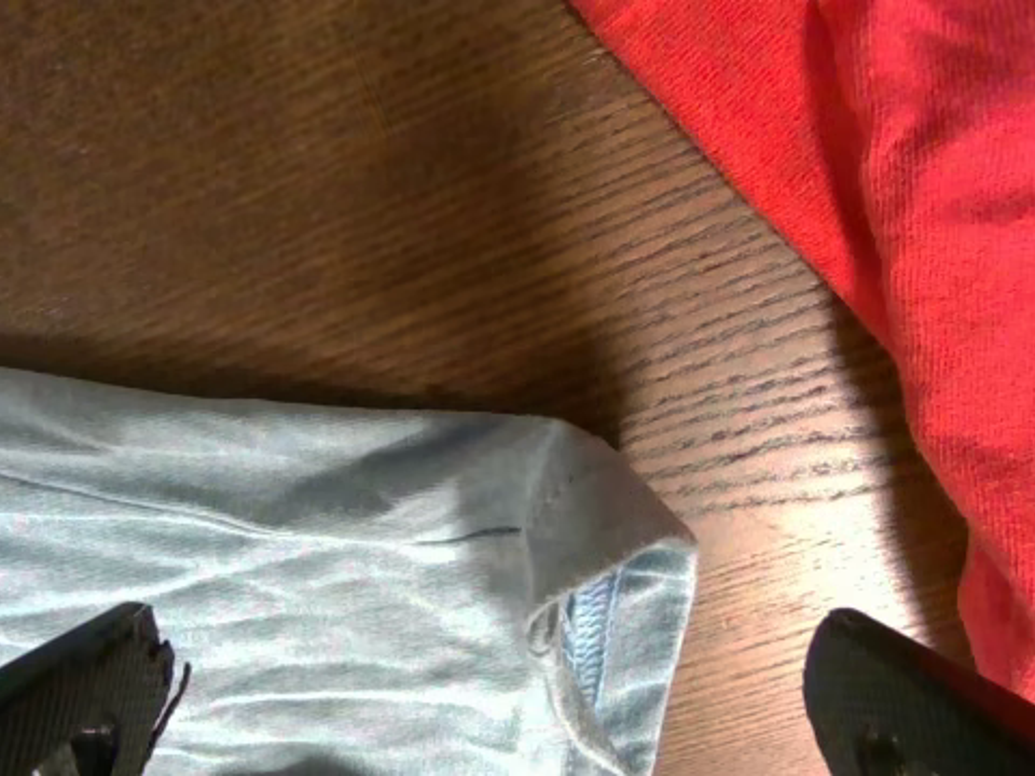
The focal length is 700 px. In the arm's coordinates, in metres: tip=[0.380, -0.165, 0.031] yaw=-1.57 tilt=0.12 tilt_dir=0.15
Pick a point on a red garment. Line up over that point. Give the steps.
Red garment: at (945, 136)
Where the gripper would land: (489, 508)
Error right in the image ≈ 0.062 m
Error up in the image ≈ 0.066 m
Image right, in the arm's axes = (cos(yaw), sin(yaw)) = (cos(-1.57), sin(-1.57)) = (0.001, -1.000)
Image up, in the arm's axes = (-sin(yaw), cos(yaw)) = (1.000, 0.001)
Move = error right · image right + error up · image up = 0.062 · (0.001, -1.000) + 0.066 · (1.000, 0.001) = (0.066, -0.062) m
New position = tip + move = (0.380, -0.165) + (0.066, -0.062) = (0.446, -0.227) m
Distance to move = √(0.066² + (-0.062)²) = 0.091 m
Lined up already (within 0.02 m)? 0.091 ≥ 0.02, so no
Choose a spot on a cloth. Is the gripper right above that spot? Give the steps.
Cloth: at (408, 570)
Where the gripper would land: (489, 508)
Error right in the image ≈ -0.016 m
Error up in the image ≈ -0.014 m
Image right, in the arm's axes = (cos(yaw), sin(yaw)) = (cos(-1.57), sin(-1.57)) = (0.001, -1.000)
Image up, in the arm's axes = (-sin(yaw), cos(yaw)) = (1.000, 0.001)
Move = error right · image right + error up · image up = -0.016 · (0.001, -1.000) + (-0.014) · (1.000, 0.001) = (-0.014, 0.016) m
New position = tip + move = (0.380, -0.165) + (-0.014, 0.016) = (0.366, -0.149) m
Distance to move = √((-0.014)² + 0.016²) = 0.021 m
Lined up (within 0.02 m)? 0.021 ≥ 0.02, so no
